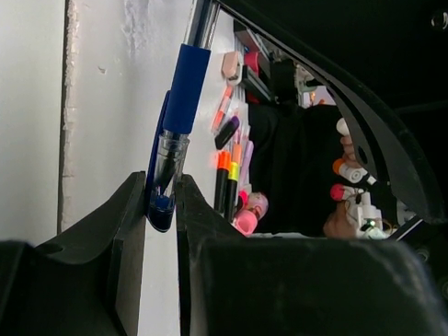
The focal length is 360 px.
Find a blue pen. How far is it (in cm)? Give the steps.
Position in the image: (170, 139)
Edge pixels: (163, 107), (195, 115)
Apparent size = √((195 - 163)² + (115 - 107)²) = 33 px
Actual size ≈ 1.1 cm
Distance = focal length × actual size / apparent size = 360 × 1.1 / 33 = 12.0 cm
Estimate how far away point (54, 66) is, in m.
0.281
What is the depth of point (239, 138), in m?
0.730
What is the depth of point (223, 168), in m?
0.628
